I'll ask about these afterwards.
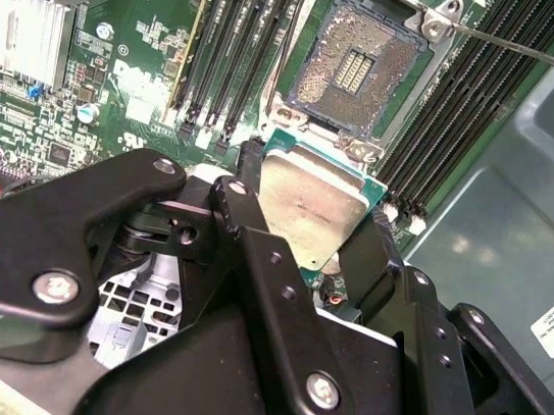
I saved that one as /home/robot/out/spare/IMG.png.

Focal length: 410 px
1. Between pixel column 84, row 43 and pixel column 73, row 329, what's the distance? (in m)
0.188 meters
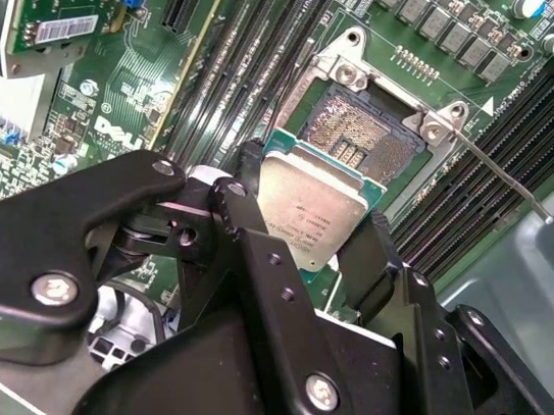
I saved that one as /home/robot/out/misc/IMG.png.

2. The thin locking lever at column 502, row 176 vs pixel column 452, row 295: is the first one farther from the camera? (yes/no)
no
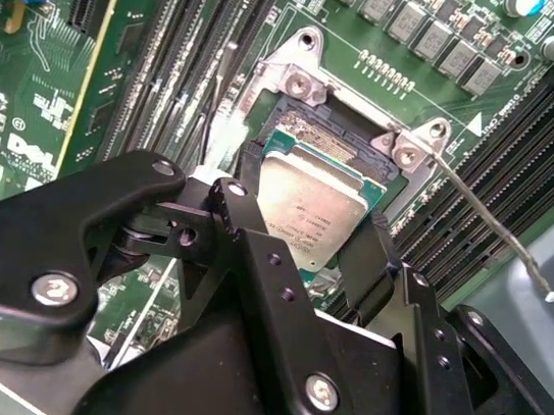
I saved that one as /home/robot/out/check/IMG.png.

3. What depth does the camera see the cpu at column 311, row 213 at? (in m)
0.150 meters
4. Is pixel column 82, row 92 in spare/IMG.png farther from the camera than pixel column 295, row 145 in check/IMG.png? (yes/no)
yes
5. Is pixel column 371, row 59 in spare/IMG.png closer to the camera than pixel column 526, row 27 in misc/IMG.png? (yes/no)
no
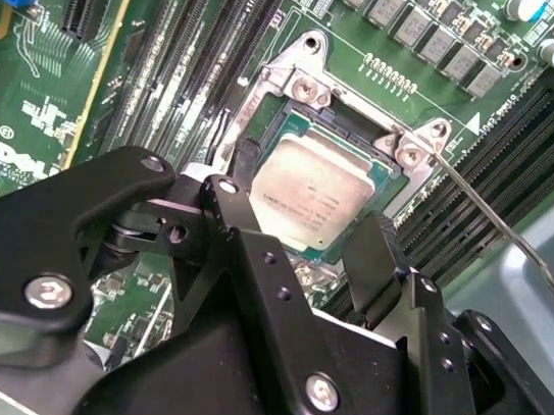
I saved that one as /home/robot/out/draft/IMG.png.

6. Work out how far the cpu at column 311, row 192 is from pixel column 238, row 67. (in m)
0.052 meters
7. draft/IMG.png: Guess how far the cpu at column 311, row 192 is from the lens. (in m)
0.155 meters
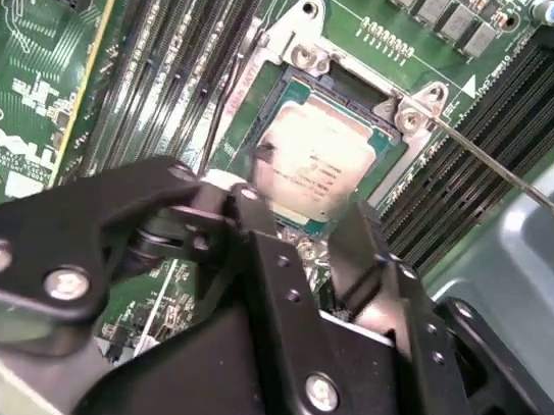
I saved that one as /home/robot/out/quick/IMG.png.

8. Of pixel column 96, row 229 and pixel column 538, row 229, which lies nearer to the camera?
pixel column 96, row 229
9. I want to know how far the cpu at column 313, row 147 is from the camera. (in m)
0.152 meters
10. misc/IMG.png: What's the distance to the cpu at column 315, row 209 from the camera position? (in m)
0.149 meters
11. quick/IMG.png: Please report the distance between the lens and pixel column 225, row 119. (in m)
0.152 meters
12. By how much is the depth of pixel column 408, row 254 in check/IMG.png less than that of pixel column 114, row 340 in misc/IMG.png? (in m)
0.119 meters
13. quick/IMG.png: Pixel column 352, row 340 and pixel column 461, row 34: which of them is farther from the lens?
pixel column 461, row 34
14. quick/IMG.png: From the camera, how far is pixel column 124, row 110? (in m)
0.148 meters
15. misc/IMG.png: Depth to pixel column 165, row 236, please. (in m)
0.106 meters
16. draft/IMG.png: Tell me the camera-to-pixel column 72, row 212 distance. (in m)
0.079 meters
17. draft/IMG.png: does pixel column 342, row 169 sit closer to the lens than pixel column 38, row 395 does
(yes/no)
no
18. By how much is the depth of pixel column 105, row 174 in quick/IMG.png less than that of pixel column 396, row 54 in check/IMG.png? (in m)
0.040 meters
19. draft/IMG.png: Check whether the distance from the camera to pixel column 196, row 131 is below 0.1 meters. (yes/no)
no
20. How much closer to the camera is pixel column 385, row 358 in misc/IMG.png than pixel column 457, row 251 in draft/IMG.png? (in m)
0.088 meters
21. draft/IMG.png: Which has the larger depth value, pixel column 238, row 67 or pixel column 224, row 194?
pixel column 238, row 67
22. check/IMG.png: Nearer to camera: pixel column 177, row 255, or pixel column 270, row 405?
pixel column 270, row 405
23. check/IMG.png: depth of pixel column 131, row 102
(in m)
0.151 meters
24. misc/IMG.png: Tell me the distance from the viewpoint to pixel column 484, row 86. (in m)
0.171 meters
